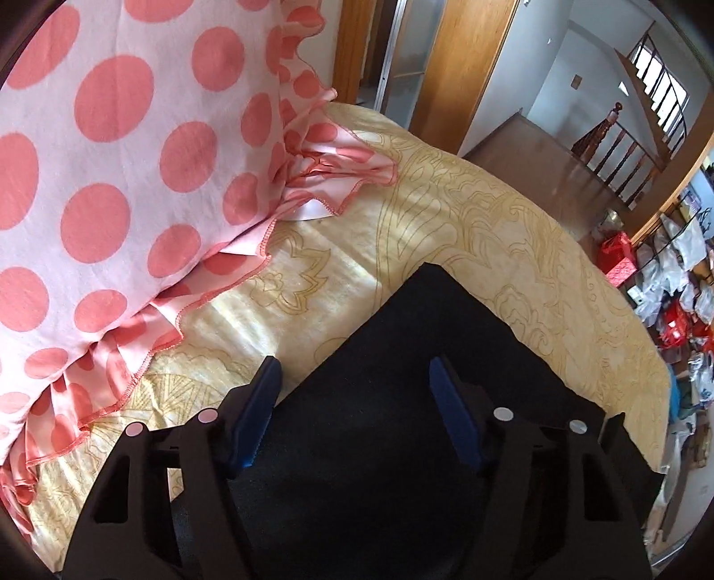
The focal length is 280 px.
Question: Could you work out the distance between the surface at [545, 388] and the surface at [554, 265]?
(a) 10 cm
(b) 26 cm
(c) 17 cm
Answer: a

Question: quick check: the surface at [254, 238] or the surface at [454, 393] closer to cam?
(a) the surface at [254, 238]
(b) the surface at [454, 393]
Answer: b

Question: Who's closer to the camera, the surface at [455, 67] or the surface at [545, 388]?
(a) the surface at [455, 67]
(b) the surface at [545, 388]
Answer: b

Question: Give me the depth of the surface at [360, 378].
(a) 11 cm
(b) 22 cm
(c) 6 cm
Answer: a

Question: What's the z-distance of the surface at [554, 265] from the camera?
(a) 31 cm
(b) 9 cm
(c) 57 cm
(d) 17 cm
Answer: d

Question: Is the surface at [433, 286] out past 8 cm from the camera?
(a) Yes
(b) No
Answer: a

